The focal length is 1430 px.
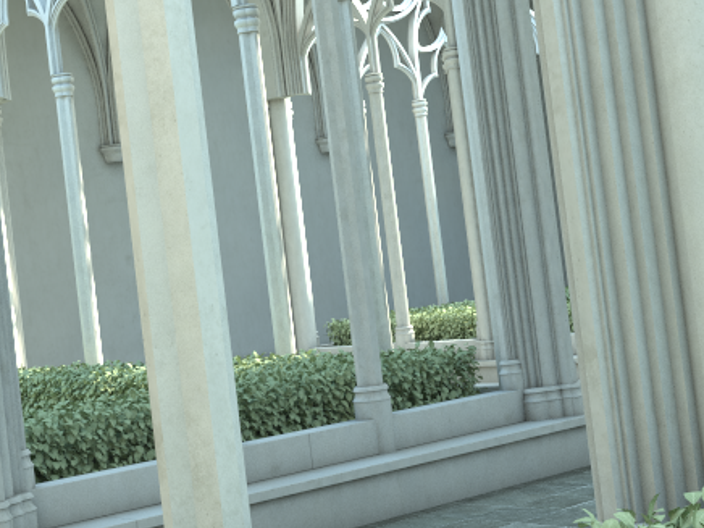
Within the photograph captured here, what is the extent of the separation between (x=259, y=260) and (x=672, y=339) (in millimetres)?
21179

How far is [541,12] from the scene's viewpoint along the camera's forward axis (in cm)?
396

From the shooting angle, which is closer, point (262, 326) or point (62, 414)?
point (62, 414)

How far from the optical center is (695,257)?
154 inches

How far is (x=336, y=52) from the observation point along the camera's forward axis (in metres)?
9.50

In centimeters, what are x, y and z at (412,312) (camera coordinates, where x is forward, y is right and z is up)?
(1930, 80, -65)

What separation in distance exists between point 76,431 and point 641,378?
16.9ft

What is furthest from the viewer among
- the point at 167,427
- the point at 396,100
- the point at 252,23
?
the point at 396,100

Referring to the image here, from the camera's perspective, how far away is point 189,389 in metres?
3.00

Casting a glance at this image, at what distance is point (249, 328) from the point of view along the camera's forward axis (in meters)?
24.7

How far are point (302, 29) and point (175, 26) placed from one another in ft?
54.5

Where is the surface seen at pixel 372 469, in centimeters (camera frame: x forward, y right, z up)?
(894, 12, -127)

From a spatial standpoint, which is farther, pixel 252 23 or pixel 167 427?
pixel 252 23

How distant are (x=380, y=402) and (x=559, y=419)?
5.08ft

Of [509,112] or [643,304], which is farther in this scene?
[509,112]

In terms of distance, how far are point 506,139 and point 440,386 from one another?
188cm

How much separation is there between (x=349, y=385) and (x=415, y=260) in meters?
17.6

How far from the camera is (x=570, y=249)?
3.96 metres

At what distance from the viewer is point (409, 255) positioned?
27.4m

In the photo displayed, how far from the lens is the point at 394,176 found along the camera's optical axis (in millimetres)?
27297

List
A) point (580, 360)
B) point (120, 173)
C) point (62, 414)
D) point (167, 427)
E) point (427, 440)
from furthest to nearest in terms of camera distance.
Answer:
1. point (120, 173)
2. point (427, 440)
3. point (62, 414)
4. point (580, 360)
5. point (167, 427)

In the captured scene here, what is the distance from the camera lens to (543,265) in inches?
412

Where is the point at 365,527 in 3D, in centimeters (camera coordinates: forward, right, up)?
(885, 8, -161)
